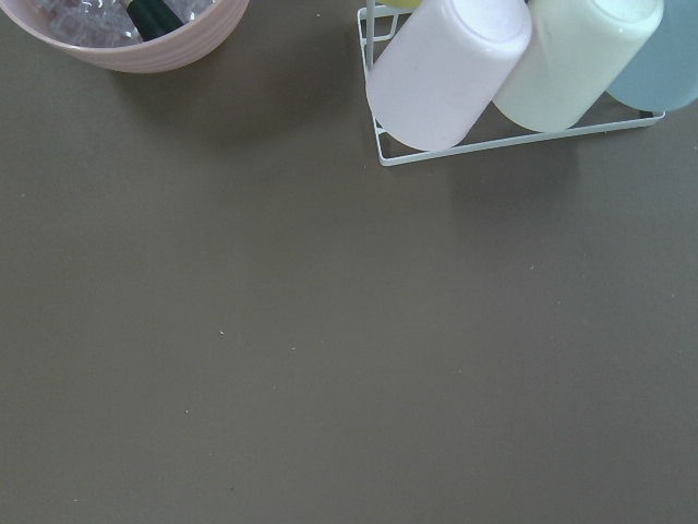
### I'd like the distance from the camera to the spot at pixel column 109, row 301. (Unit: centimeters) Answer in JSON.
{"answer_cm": 40.8}

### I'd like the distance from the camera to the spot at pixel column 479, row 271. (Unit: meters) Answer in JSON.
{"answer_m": 0.402}

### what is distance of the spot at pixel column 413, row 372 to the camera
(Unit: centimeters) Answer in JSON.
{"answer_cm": 39.4}

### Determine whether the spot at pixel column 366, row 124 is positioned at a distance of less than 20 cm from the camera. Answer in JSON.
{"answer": false}

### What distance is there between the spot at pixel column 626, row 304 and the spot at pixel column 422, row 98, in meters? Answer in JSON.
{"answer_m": 0.240}

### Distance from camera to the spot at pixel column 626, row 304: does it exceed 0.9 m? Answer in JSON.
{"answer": false}

